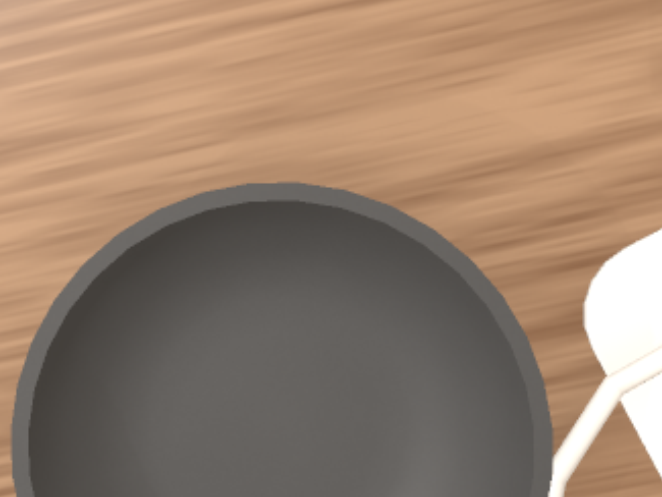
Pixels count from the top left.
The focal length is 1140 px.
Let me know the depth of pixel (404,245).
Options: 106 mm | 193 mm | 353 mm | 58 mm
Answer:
193 mm
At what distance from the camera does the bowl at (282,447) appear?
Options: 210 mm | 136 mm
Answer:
210 mm
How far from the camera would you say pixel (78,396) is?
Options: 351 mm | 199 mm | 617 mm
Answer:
199 mm
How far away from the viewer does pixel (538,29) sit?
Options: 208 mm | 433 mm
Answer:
208 mm
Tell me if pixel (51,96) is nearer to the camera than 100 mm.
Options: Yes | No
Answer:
No
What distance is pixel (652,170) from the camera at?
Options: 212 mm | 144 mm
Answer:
212 mm
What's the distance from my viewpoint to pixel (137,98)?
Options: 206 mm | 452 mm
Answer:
206 mm
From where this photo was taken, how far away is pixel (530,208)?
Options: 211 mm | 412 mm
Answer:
211 mm
